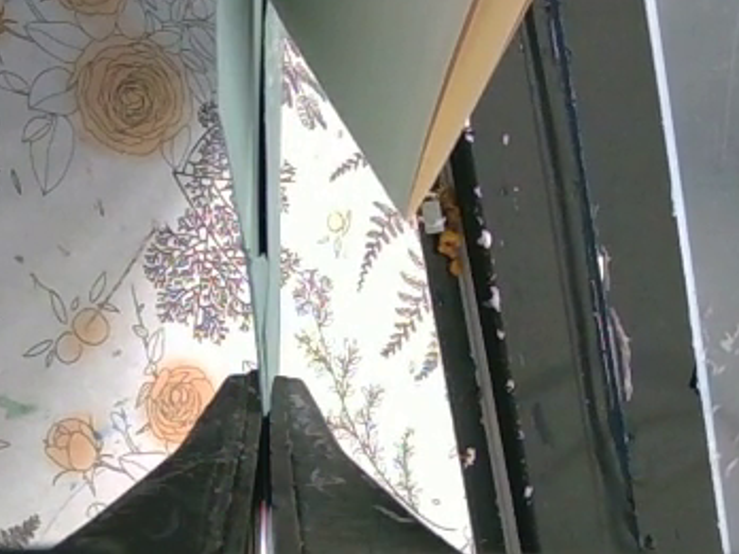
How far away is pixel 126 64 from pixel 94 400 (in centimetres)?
11.1

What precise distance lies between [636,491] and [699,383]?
2.67 inches

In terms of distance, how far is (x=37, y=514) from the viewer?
28.3cm

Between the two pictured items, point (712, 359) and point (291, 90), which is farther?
point (712, 359)

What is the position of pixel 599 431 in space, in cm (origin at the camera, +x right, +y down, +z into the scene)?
(10.5, 7.2, 43.5)

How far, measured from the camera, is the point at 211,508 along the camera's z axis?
8.8 centimetres

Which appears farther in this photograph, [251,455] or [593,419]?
[593,419]

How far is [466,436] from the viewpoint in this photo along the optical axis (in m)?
0.391

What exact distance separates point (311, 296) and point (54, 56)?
125mm

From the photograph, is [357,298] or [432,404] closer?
[357,298]

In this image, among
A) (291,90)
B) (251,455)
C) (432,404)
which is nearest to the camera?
(251,455)

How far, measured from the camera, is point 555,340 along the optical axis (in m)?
0.416

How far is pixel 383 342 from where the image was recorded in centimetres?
36.2

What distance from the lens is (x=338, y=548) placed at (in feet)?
0.257

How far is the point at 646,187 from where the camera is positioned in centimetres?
44.3

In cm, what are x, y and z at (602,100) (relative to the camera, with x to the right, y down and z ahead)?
(10.3, -7.9, 42.4)

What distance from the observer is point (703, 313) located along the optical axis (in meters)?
0.473

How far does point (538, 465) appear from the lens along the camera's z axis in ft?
1.352

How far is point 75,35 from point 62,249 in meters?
0.069

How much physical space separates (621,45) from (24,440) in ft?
1.024

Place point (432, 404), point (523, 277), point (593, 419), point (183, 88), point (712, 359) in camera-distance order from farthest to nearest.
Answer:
point (712, 359), point (593, 419), point (523, 277), point (432, 404), point (183, 88)

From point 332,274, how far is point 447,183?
0.078 metres

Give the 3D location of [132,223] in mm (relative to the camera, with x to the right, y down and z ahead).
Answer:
(-79, -18, 299)
